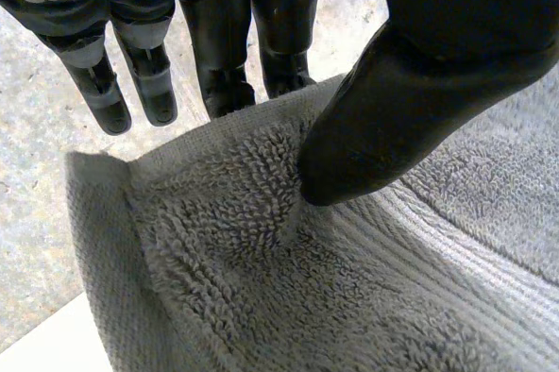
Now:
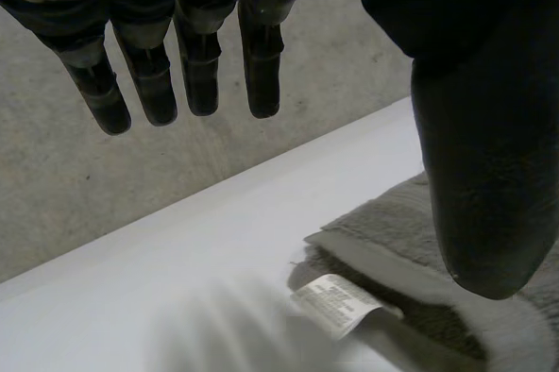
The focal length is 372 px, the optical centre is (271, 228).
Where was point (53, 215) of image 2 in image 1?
[56, 253]
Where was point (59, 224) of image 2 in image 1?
[64, 261]
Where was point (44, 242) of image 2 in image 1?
[51, 287]
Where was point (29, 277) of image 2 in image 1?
[46, 332]
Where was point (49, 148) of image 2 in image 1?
[36, 172]
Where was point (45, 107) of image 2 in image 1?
[22, 121]
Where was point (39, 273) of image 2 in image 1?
[57, 325]
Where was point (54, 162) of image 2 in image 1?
[45, 188]
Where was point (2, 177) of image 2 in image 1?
out of view
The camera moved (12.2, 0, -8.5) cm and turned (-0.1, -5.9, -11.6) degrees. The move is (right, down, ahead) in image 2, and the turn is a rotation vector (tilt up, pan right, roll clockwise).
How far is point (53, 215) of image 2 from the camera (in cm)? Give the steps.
In image 1: (56, 253)
Lens distortion: small
Corrected for the turn = (56, 253) rotated by (0.1, 5.9, 11.6) degrees = (104, 213)
Parallax in x = 104 − 53 = 51 px
Pixels from centre = 104 − 271 = -167 px
Depth = (focal length × move right − pixels from centre × move ahead) / parallax = (372 × 12.2 − (-167) × (-8.5)) / 51 = (4538.4 − 1419.5) / 51 = 3118.9 / 51 = 61.2 cm
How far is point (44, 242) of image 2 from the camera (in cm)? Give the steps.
In image 1: (51, 287)
Lens distortion: small
Corrected for the turn = (51, 287) rotated by (0.1, 5.9, 11.6) degrees = (93, 244)
Parallax in x = 93 − 44 = 49 px
Pixels from centre = 93 − 271 = -178 px
Depth = (focal length × move right − pixels from centre × move ahead) / parallax = (372 × 12.2 − (-178) × (-8.5)) / 49 = (4538.4 − 1513) / 49 = 3025.4 / 49 = 61.7 cm
